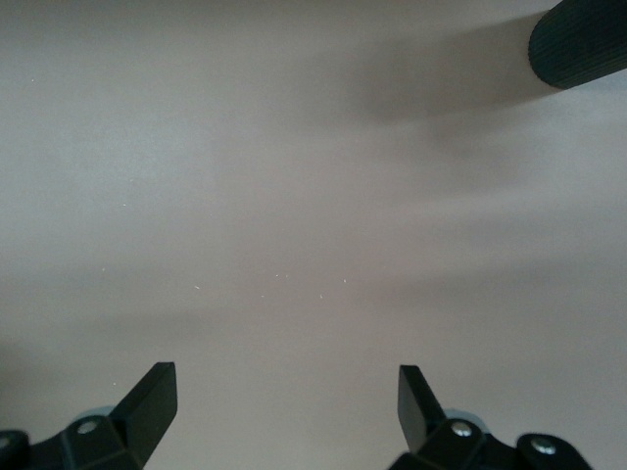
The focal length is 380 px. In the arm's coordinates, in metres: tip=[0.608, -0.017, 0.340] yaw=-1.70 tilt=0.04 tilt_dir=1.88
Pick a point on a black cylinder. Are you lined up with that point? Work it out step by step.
Black cylinder: pixel (578, 43)
Where the gripper would land: (314, 247)
Offset right in the image ≈ 0.264 m
Offset up in the image ≈ 0.217 m
Image right, in the arm's axes = (cos(yaw), sin(yaw)) = (cos(-1.70), sin(-1.70)) = (-0.129, -0.992)
Image up, in the arm's axes = (-sin(yaw), cos(yaw)) = (0.992, -0.129)
Move = offset right × image right + offset up × image up = 0.264 × (-0.129, -0.992) + 0.217 × (0.992, -0.129) = (0.181, -0.290) m
New position = tip + move = (0.608, -0.017) + (0.181, -0.290) = (0.789, -0.307) m
Length of the move = √(0.181² + (-0.290)²) = 0.342 m
Lined up (within 0.02 m)? 0.342 ≥ 0.02, so no
